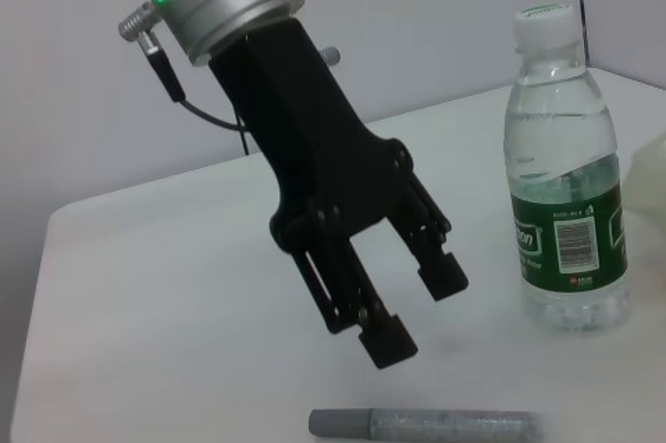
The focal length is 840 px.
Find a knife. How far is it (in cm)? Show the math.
Pixel: (424, 427)
Opposite edges: (307, 423), (541, 430)
Span in pixels = √((541 − 307)² + (430 − 423)²) = 234 px
True span ≈ 11.4 cm
Depth = focal length × true span / span in pixels = 840 × 11.4 / 234 = 40.9 cm
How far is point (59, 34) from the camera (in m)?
0.791
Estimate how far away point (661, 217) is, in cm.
47.8
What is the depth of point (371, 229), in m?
0.646
